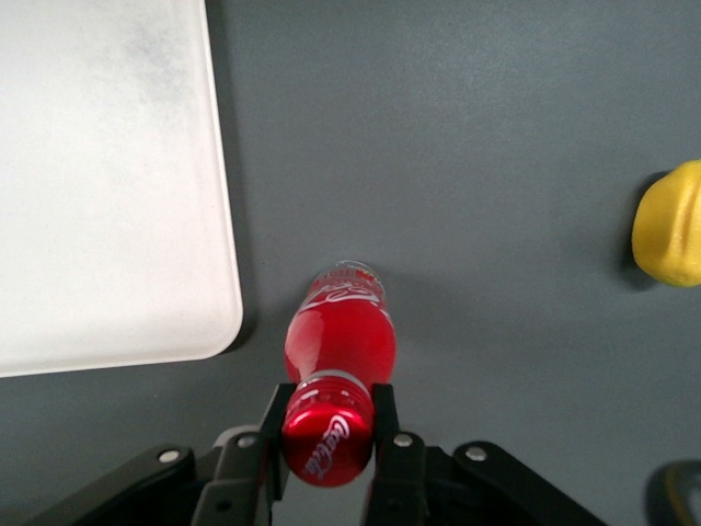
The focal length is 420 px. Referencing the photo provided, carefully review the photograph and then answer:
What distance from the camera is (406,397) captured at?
312 millimetres

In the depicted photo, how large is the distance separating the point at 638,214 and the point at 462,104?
146mm

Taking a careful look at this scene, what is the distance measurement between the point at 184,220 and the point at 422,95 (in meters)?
0.180

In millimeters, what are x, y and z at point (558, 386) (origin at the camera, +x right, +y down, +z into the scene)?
(153, 93, 317)

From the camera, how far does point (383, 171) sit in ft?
0.939

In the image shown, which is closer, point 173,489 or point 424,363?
point 173,489

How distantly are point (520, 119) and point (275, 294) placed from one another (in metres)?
0.206

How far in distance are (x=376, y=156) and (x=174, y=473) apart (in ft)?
0.752

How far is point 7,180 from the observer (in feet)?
0.900

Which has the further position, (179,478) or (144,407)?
(144,407)

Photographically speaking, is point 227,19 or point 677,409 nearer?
point 227,19

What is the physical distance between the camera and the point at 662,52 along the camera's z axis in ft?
0.928

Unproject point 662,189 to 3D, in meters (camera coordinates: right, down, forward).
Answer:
(0.203, -0.049, 0.277)

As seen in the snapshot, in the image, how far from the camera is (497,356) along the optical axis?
31.1 cm

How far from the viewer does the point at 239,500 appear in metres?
0.080

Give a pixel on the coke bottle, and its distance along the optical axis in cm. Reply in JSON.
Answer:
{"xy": [337, 352], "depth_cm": 16.0}

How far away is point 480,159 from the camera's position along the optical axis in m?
0.288

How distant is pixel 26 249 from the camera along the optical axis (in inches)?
11.08
